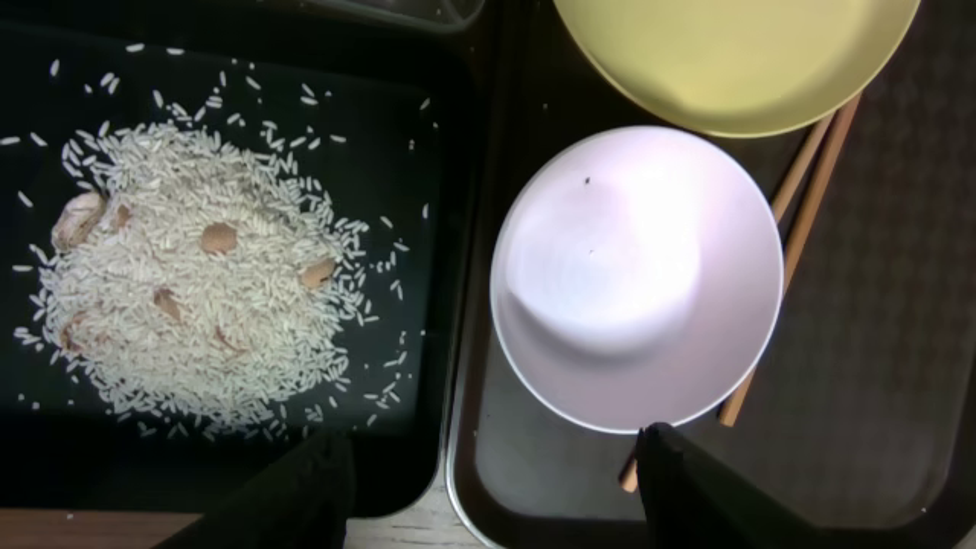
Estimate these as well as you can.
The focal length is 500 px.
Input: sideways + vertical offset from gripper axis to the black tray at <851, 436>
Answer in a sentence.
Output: The gripper should go 19.5 centimeters to the right and 12.3 centimeters down.
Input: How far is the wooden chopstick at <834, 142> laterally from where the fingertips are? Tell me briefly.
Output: About 17.1 centimeters to the right.
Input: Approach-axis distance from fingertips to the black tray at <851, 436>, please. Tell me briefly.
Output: Approximately 13.0 centimeters.
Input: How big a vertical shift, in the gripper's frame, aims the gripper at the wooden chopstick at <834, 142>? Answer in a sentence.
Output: It's 2.4 centimeters up.
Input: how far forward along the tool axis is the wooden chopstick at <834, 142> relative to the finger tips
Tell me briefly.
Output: The wooden chopstick at <834, 142>: 17.8 centimeters.
